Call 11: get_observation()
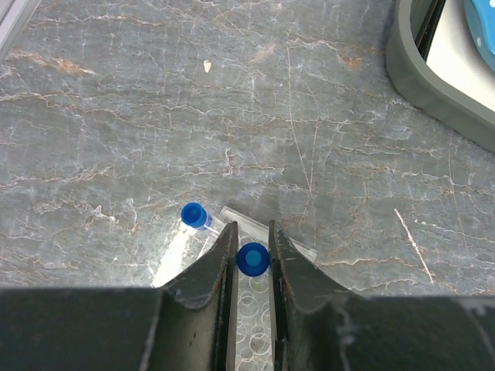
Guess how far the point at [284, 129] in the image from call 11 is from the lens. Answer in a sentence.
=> In camera coordinates, the point at [284, 129] in the image from call 11 has a depth of 27.7 cm.
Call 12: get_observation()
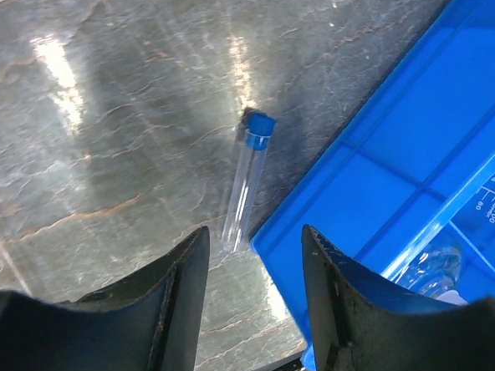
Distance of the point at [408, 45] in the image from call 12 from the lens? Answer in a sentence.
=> As far as I can tell, the point at [408, 45] in the image from call 12 is 18.2 cm from the camera.
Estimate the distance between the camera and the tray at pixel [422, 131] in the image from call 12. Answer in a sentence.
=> Relative to the camera, the tray at pixel [422, 131] in the image from call 12 sits at a depth of 14.7 cm.
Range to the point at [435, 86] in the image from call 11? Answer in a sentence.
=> The point at [435, 86] in the image from call 11 sits 22.2 cm from the camera.
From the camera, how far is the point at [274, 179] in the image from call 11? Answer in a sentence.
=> The z-distance from the camera to the point at [274, 179] in the image from call 11 is 27.1 cm.
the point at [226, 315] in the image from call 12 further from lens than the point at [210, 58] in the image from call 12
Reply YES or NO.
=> YES
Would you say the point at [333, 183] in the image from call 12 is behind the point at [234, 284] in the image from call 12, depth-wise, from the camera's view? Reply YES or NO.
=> NO
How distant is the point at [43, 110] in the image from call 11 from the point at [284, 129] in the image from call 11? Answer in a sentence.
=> The point at [284, 129] in the image from call 11 and the point at [43, 110] in the image from call 11 are 19.8 cm apart.
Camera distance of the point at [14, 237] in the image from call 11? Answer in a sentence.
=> The point at [14, 237] in the image from call 11 lies at roughly 25.7 cm from the camera.
